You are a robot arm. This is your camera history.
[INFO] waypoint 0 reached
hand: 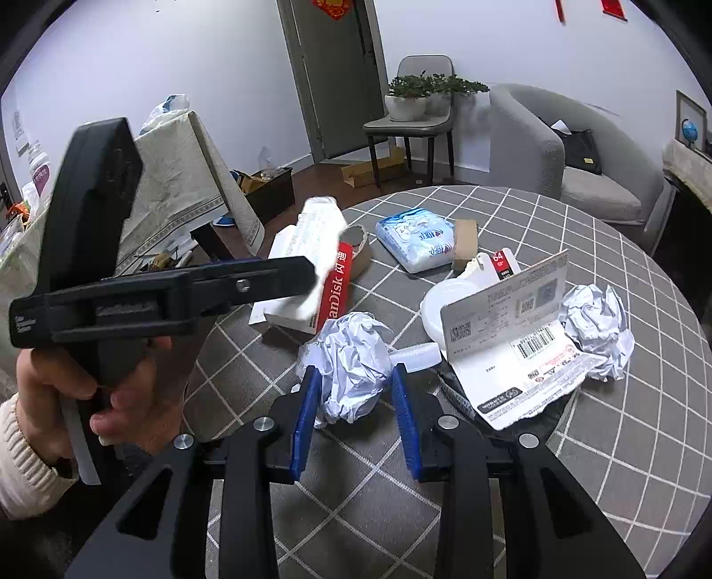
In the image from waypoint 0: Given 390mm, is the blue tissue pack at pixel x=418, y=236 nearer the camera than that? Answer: yes
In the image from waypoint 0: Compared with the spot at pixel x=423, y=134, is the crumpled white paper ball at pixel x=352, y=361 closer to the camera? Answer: yes
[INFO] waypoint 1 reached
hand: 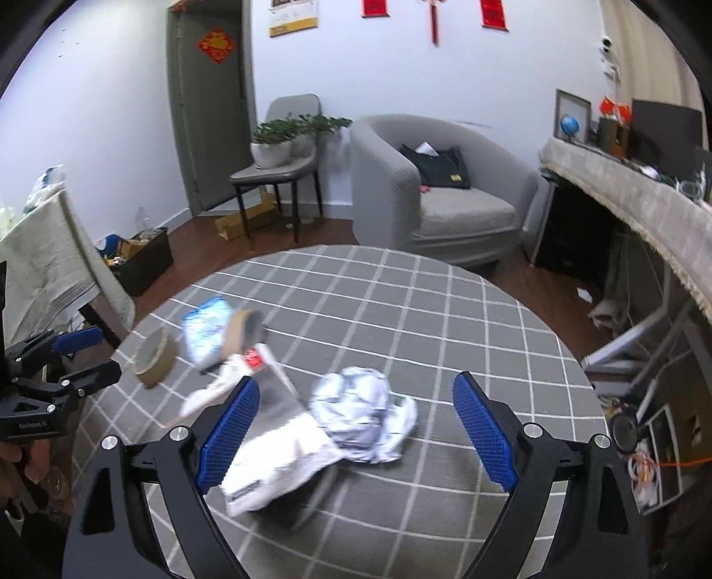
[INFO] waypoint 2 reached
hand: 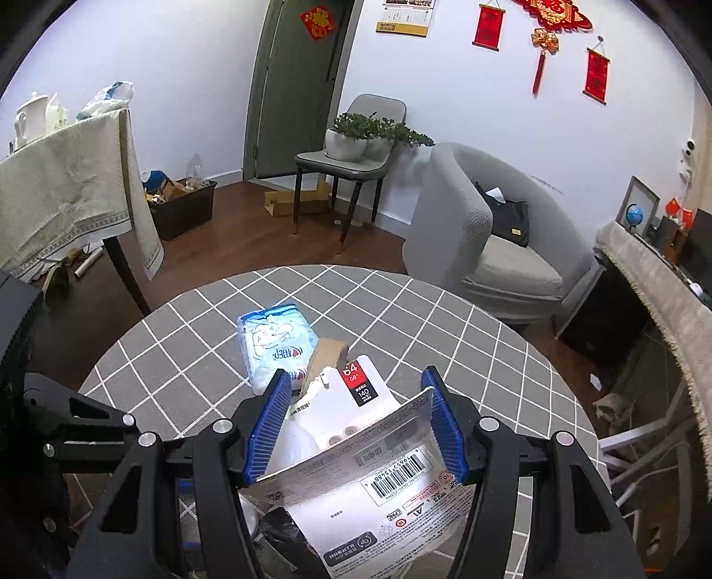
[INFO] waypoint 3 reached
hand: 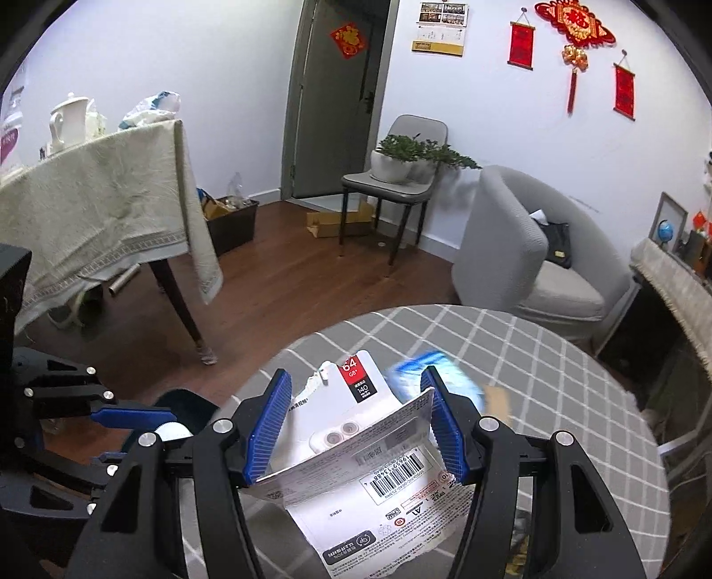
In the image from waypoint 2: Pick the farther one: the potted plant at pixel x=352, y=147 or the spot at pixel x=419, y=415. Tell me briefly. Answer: The more distant is the potted plant at pixel x=352, y=147.
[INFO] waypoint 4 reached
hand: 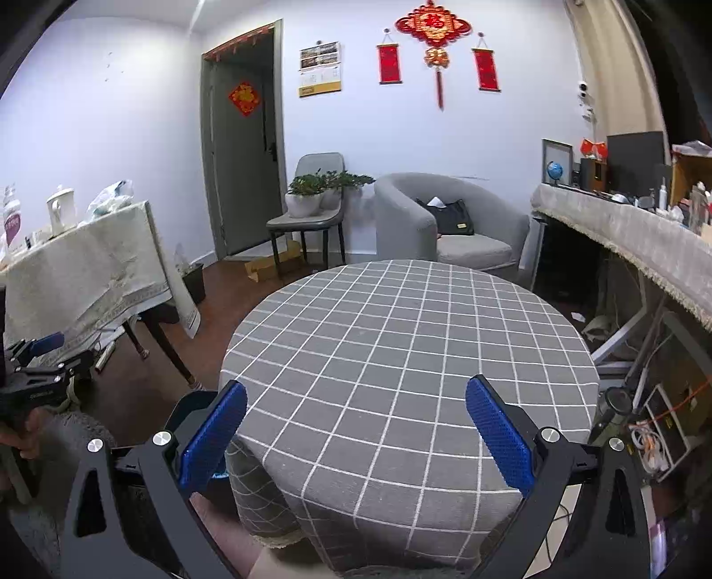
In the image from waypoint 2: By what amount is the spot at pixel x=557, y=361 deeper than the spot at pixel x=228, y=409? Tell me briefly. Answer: My estimate is 884mm.
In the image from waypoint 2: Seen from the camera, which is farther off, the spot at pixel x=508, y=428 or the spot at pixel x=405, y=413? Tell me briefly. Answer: The spot at pixel x=405, y=413 sits farther back.
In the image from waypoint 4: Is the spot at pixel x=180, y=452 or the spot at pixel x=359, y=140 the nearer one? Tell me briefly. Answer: The spot at pixel x=180, y=452, it seems.
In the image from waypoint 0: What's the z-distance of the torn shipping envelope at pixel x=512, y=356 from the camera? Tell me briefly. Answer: Maybe 124mm.
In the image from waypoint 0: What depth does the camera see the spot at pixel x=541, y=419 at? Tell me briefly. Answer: Approximately 99mm.
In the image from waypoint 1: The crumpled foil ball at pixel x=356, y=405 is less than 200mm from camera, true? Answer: yes
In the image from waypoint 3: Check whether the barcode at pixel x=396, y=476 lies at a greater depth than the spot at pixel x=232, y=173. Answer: no
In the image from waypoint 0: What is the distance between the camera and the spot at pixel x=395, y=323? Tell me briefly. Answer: The camera is 182mm from the spot at pixel x=395, y=323.
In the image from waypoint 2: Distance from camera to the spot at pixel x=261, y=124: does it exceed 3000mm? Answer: no
